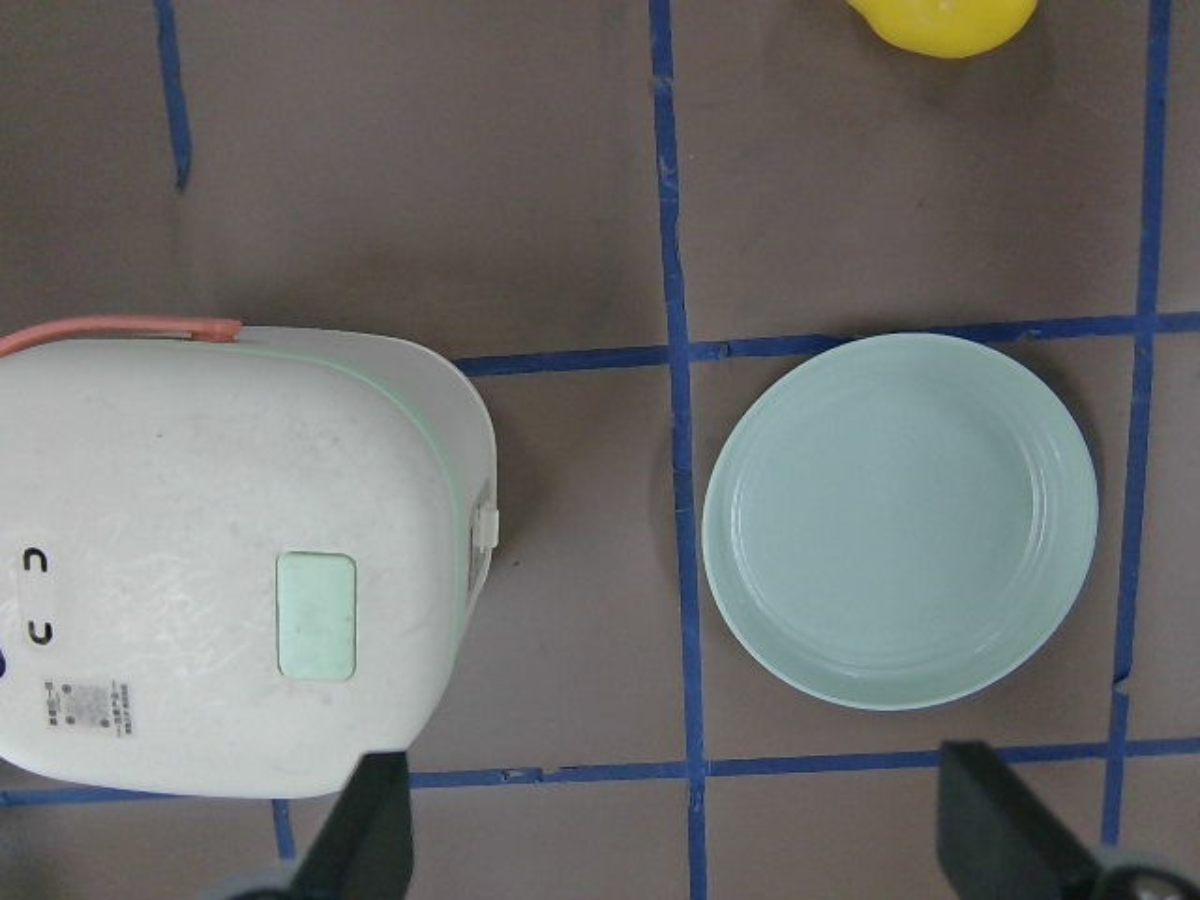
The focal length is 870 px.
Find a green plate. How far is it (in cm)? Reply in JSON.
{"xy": [902, 505], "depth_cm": 45.7}
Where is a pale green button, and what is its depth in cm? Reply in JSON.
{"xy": [314, 582], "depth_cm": 28.6}
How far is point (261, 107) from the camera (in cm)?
43.3
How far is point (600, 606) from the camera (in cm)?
48.2
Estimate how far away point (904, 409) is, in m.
0.446
